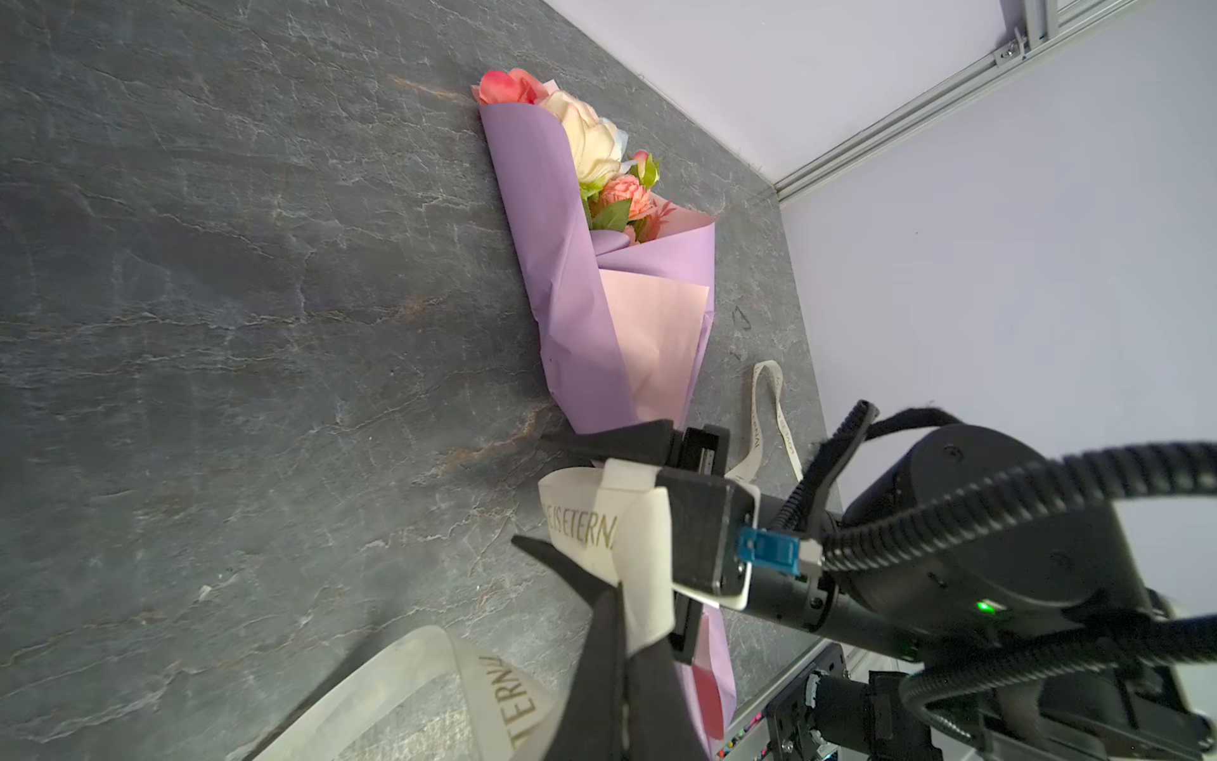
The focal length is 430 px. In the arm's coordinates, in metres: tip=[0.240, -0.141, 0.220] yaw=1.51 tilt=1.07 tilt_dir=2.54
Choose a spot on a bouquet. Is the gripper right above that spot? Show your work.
Bouquet: at (615, 252)
Where the gripper would land: (350, 588)
Error right in the picture ≈ 0.120 m
Error up in the picture ≈ 0.221 m
Picture right, in the arm's axes = (cos(yaw), sin(yaw)) = (cos(1.51), sin(1.51)) = (0.061, 0.998)
Picture up, in the arm's axes = (-sin(yaw), cos(yaw)) = (-0.998, 0.061)
Move = error right × picture right + error up × picture up = 0.120 × (0.061, 0.998) + 0.221 × (-0.998, 0.061) = (-0.213, 0.133) m
Target = tip + move = (0.240, -0.141) + (-0.213, 0.133) = (0.027, -0.008) m
Length of the move = √((-0.213)² + 0.133²) = 0.251 m
Lined up (within 0.02 m)? 0.251 ≥ 0.02, so no
